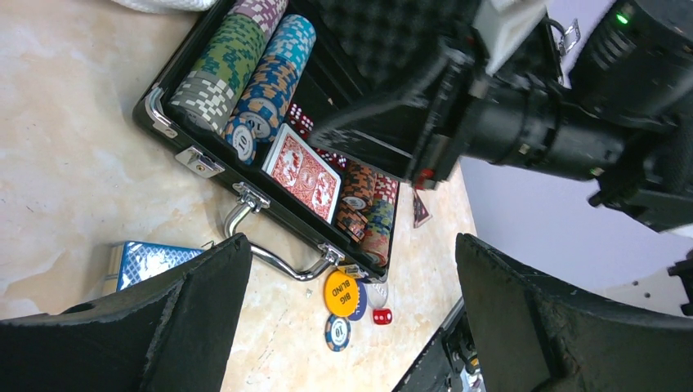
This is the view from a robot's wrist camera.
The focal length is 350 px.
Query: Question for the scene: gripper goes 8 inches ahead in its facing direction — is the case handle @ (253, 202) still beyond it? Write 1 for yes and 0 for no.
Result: 0
